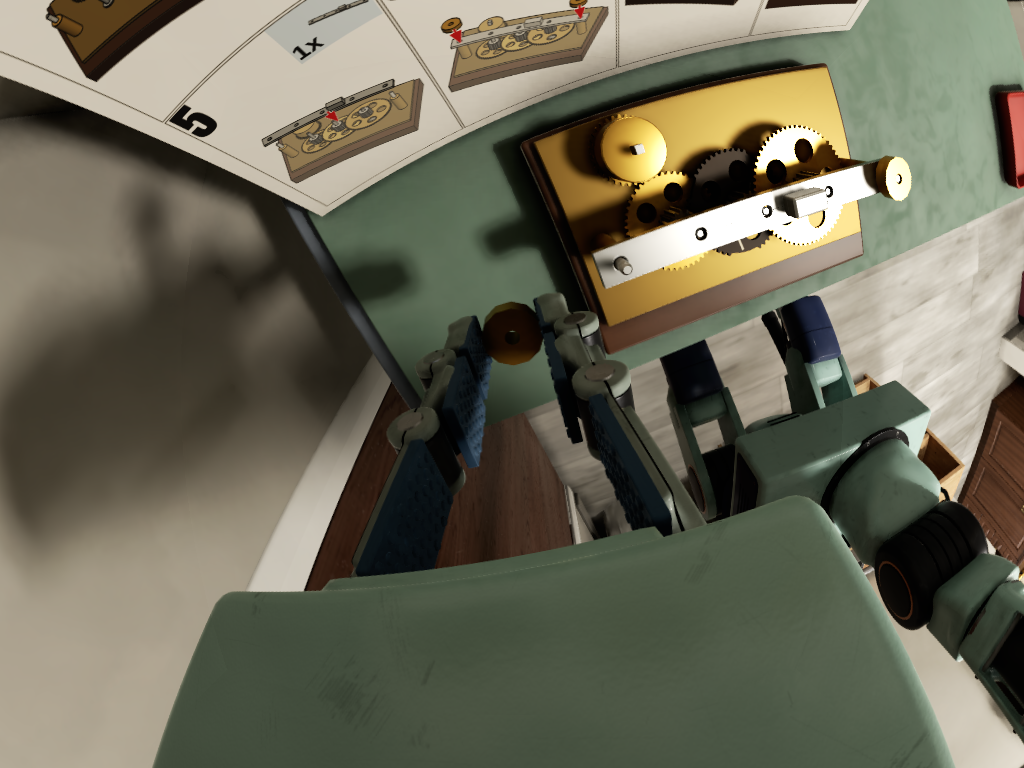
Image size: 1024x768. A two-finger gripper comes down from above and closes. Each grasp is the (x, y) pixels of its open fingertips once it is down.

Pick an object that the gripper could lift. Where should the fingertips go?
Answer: [[864, 207], [865, 137]]

